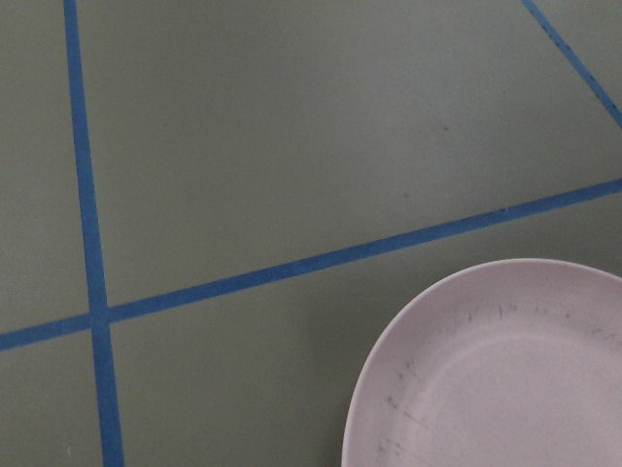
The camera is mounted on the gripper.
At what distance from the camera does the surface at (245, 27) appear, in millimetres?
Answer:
378 millimetres.
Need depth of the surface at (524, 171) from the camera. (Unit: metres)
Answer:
0.325 metres.
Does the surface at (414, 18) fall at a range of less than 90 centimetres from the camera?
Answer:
Yes.
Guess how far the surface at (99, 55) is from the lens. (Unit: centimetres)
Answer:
35.3 centimetres.
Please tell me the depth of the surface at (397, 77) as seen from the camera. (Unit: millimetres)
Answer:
362 millimetres.
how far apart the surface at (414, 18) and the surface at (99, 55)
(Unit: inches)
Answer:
10.4 inches.
